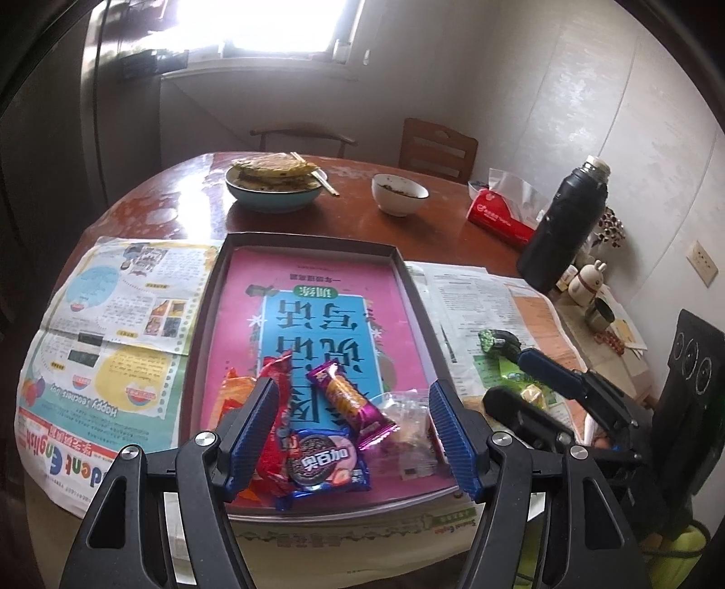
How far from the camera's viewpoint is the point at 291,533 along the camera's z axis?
0.517ft

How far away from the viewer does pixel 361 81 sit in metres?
0.988

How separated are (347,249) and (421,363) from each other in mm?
176

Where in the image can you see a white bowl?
(398, 192)

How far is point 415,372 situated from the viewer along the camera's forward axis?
0.910ft

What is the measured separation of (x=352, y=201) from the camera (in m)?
0.533

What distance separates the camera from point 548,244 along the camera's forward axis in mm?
428

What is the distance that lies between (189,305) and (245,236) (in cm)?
11.0

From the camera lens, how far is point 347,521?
0.174m

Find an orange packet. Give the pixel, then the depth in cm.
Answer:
(235, 389), 19.4 cm

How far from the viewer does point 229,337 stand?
0.822 ft

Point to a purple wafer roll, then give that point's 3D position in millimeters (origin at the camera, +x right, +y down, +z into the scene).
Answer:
(349,398), at (-6, 68, 208)

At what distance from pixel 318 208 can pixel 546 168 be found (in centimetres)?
97.2

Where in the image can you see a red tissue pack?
(498, 215)

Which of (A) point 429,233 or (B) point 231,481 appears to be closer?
(B) point 231,481

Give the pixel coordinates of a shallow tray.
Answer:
[210, 295]

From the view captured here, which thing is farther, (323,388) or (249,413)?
(323,388)

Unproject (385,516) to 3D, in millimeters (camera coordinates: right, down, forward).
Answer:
(23, 168, 182)

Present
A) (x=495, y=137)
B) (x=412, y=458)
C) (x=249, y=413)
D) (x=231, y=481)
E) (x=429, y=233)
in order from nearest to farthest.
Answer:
(x=231, y=481), (x=249, y=413), (x=412, y=458), (x=429, y=233), (x=495, y=137)

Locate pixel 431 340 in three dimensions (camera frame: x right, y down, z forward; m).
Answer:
(0.077, 0.031, 0.280)

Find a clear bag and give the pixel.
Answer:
[405, 417]

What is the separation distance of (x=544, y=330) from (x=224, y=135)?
4.599ft

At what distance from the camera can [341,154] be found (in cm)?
119.2
